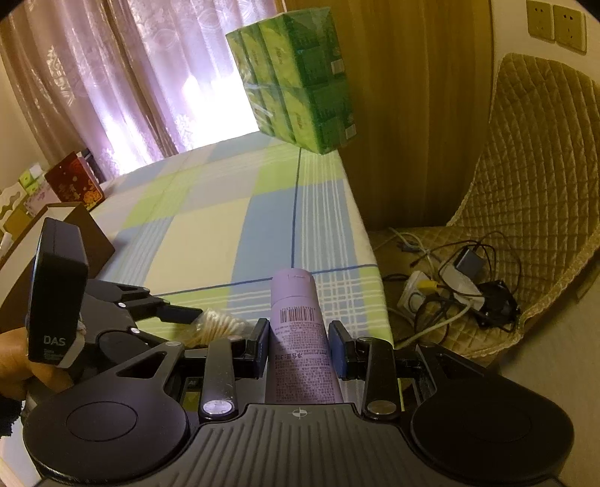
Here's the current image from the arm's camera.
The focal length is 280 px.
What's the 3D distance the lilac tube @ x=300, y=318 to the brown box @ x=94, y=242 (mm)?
approx. 451 mm

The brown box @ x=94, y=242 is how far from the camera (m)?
approx. 0.399 m

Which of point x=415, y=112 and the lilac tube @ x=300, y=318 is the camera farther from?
point x=415, y=112

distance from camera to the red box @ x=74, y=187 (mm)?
approx. 532 mm

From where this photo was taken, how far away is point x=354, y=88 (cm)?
approx. 57.4 cm

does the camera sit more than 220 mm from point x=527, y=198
yes

